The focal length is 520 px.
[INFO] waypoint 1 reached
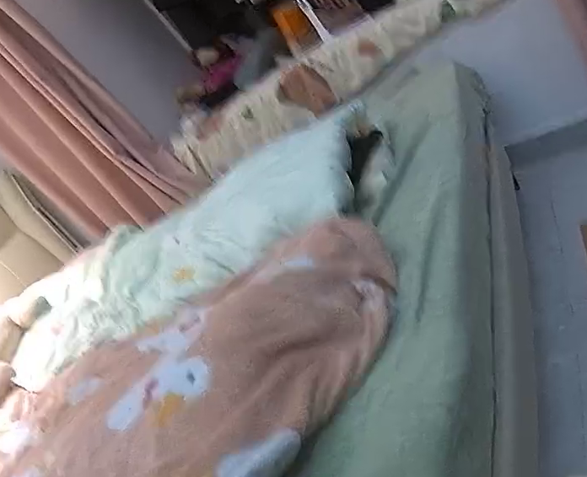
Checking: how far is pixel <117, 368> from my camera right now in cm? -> 87.1 cm
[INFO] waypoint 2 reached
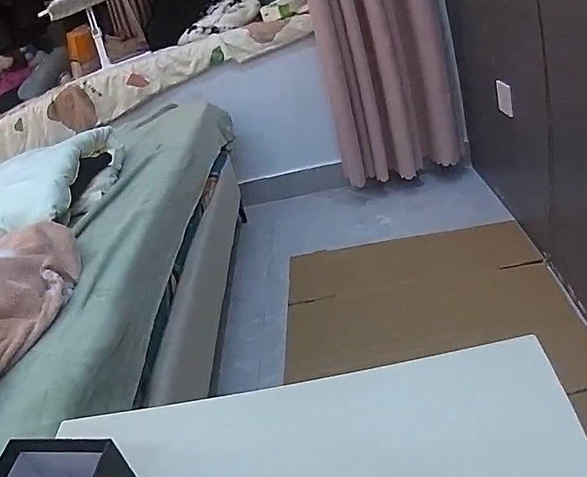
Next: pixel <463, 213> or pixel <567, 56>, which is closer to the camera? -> pixel <567, 56>
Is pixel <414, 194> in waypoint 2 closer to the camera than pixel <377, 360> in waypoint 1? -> no
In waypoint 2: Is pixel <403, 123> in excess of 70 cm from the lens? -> yes
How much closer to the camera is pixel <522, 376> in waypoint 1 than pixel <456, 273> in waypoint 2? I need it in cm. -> 58.6 cm
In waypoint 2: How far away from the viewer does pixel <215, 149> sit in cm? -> 152.1 cm
